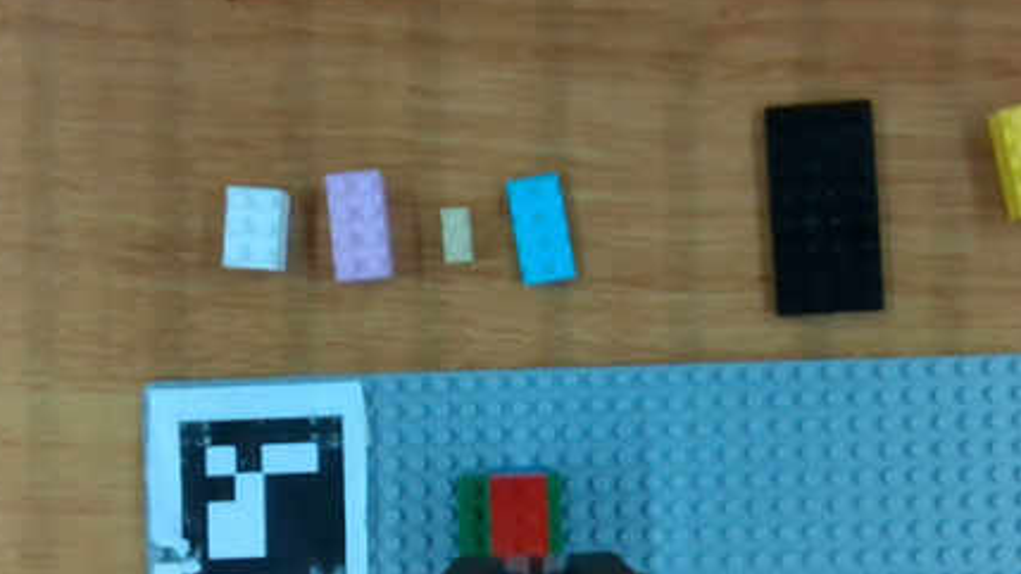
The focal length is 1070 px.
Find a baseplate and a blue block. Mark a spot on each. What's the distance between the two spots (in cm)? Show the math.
Baseplate: pixel (955, 491), depth ≈ 32.8 cm
Blue block: pixel (539, 208), depth ≈ 32.9 cm
Offset across the image ≈ 15.3 cm
Depth offset = 32.9 - 32.8 = 0.1 cm
Total distance = sqrt(offset across the image^2 + depth offset^2) = sqrt(15.3^2 + 0.1^2) = 15.3 cm
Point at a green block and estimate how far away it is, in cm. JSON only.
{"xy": [474, 534], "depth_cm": 32.7}
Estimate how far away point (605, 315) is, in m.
0.333
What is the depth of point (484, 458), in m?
0.331
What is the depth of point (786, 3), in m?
0.333
